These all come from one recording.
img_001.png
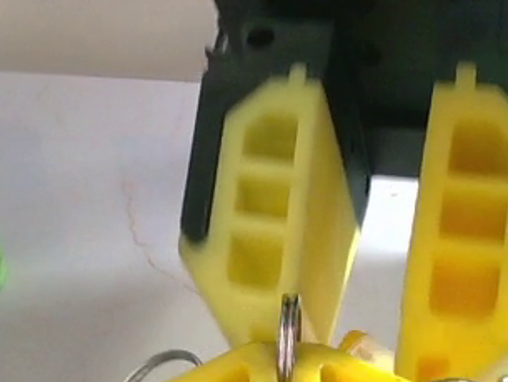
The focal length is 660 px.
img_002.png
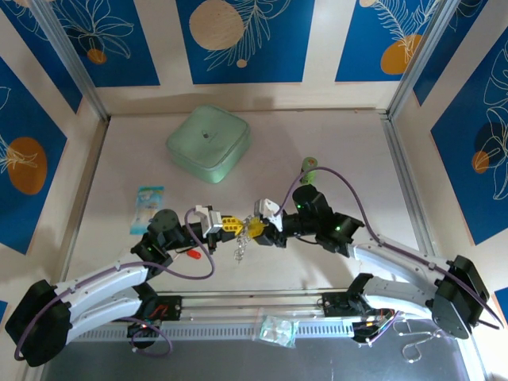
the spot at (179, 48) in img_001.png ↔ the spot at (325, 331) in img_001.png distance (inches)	27
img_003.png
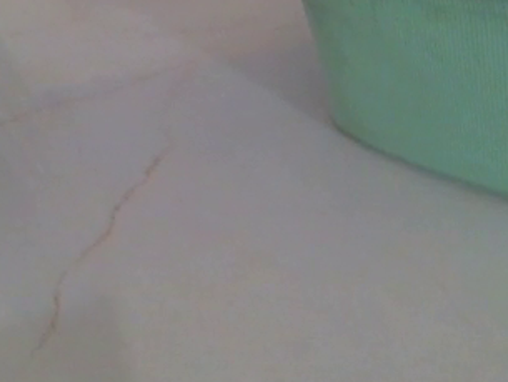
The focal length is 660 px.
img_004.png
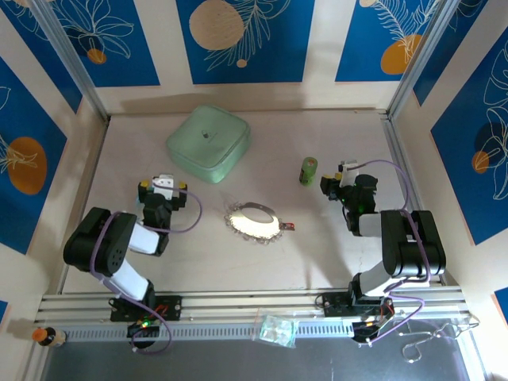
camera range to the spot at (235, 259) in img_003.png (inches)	9
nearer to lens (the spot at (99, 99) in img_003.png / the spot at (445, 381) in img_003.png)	spot at (445, 381) in img_003.png
